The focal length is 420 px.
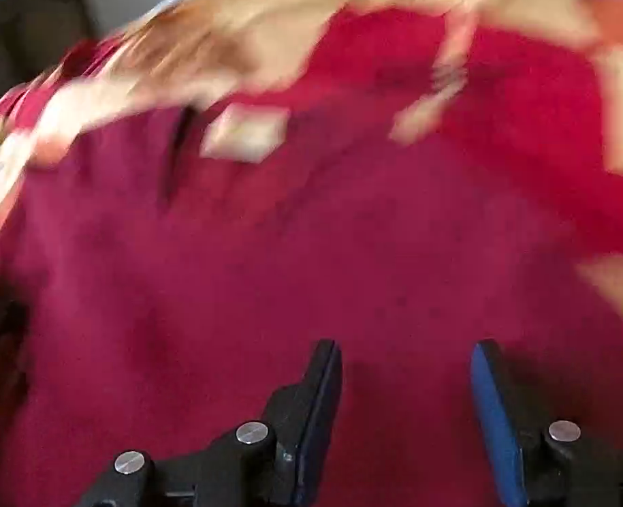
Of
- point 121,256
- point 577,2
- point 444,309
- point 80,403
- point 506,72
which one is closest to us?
point 444,309

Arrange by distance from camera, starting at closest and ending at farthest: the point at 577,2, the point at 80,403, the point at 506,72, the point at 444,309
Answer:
the point at 444,309
the point at 80,403
the point at 506,72
the point at 577,2

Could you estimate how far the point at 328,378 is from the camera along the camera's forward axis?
3.92 inches

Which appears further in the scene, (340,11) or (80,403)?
(340,11)

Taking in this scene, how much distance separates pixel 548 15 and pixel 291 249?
1.143 ft

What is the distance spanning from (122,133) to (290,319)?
0.187 m

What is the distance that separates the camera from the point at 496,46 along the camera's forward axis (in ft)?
0.940

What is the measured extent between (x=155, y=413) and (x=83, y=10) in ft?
6.545

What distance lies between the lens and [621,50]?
0.861 ft

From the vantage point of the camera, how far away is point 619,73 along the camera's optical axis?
0.236 meters

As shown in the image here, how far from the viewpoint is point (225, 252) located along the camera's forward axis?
0.645 ft

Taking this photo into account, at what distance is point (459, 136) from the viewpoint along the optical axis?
18.0 centimetres

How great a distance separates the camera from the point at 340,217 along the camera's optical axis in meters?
0.175

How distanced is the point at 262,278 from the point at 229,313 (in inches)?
0.81

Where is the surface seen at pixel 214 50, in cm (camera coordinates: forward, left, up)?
(37.1, 10.3, 19.4)

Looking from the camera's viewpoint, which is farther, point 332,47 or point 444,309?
point 332,47

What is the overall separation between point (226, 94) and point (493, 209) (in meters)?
0.188

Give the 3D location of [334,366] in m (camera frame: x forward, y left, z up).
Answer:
(0.107, -0.005, -0.029)

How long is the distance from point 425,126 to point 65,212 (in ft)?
0.762

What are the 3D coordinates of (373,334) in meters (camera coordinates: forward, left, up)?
(0.149, -0.022, -0.030)

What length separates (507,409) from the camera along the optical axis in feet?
0.260

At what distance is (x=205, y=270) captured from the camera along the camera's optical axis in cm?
19.6

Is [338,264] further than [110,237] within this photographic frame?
No
